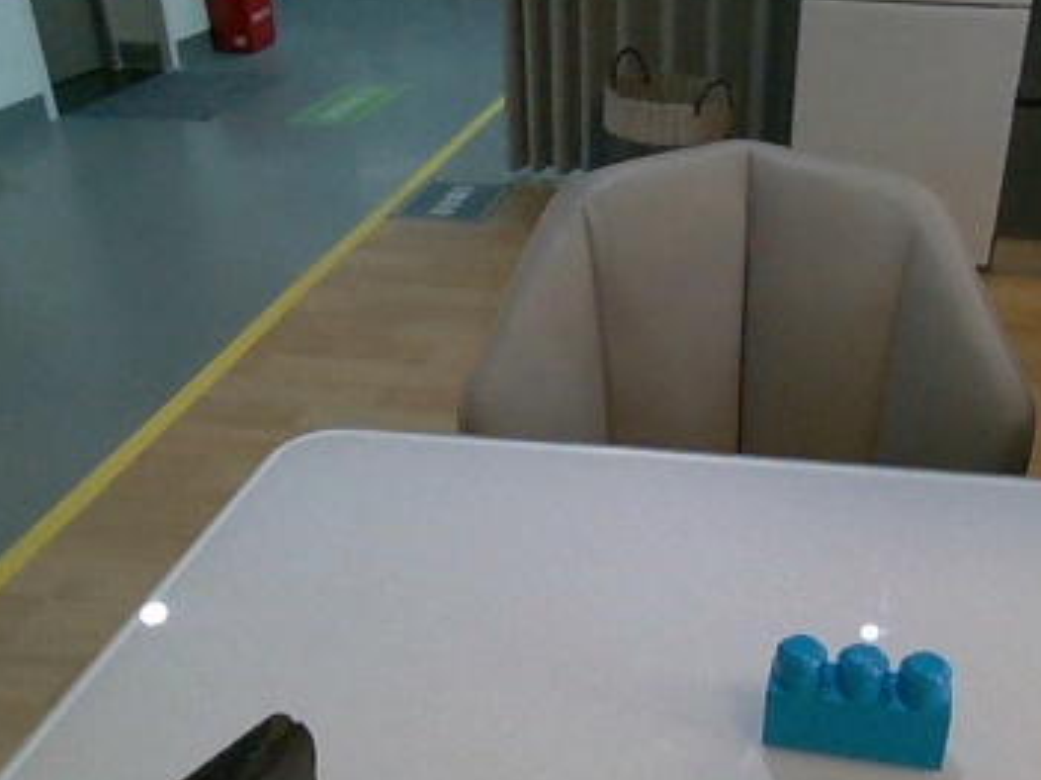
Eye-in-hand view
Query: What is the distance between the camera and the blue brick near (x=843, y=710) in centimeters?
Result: About 59.9 centimetres.
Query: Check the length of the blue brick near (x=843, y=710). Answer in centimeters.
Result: About 9.0 centimetres.
